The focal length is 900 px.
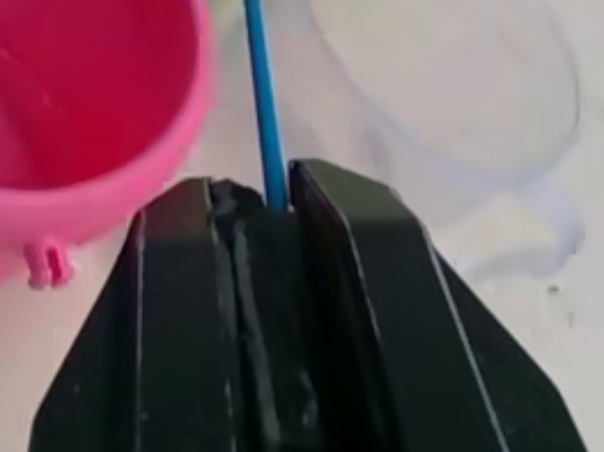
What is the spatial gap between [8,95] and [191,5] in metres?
0.077

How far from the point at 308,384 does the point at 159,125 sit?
152 mm

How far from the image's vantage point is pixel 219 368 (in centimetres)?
6.2

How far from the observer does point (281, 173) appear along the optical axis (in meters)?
0.106

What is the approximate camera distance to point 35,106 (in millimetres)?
259

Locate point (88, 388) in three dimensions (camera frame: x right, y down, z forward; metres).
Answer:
(-0.015, 0.011, 0.063)

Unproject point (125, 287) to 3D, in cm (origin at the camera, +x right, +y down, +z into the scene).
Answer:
(-1.3, 0.5, 6.8)

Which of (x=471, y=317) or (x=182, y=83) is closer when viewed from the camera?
(x=471, y=317)

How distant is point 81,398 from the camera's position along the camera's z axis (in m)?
0.063

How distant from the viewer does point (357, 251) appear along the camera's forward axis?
2.79 inches

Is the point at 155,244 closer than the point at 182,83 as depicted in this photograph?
Yes

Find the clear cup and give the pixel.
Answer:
(448, 65)

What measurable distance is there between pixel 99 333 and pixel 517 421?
30mm

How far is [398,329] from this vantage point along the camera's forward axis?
0.215 feet

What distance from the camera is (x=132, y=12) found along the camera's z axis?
0.226m

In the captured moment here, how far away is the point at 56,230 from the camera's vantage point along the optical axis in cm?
18.0

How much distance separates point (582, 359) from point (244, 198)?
0.302 meters
